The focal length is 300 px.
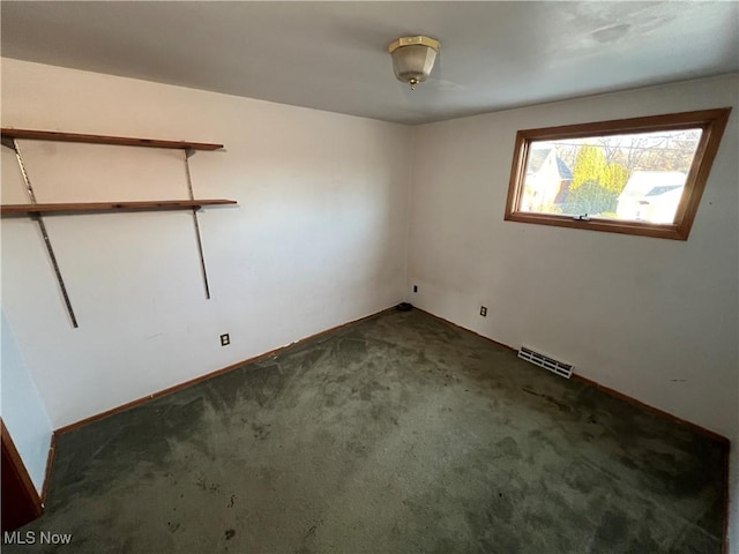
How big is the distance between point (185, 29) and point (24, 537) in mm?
2435

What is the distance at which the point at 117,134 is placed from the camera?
1.87m

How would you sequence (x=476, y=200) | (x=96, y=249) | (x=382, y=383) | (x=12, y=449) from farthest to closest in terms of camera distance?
(x=476, y=200) > (x=382, y=383) > (x=96, y=249) > (x=12, y=449)

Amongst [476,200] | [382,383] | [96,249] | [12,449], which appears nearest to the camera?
[12,449]

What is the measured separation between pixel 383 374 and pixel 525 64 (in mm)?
2359

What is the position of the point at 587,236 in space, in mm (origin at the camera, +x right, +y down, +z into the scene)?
(1725, -325, 2373)

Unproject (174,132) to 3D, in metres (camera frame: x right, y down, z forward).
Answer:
(-1.34, -1.00, 2.06)

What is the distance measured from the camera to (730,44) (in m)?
1.33

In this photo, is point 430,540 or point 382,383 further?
point 382,383

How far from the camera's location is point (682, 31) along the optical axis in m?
1.21

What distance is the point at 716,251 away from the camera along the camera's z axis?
6.12 ft

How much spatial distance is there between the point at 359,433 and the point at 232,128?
7.92 feet

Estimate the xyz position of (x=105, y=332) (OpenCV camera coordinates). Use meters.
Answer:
(-1.81, 0.38, 2.05)

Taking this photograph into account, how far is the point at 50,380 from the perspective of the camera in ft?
6.29

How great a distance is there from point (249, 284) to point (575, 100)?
3007 mm

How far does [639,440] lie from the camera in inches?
78.1

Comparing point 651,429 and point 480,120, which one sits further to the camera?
point 480,120

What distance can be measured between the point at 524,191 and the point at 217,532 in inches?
128

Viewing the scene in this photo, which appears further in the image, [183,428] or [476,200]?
[476,200]

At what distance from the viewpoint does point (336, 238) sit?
125 inches

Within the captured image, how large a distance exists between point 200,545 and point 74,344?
4.94 ft

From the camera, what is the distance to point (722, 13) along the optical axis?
3.52ft

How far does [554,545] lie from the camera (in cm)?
141
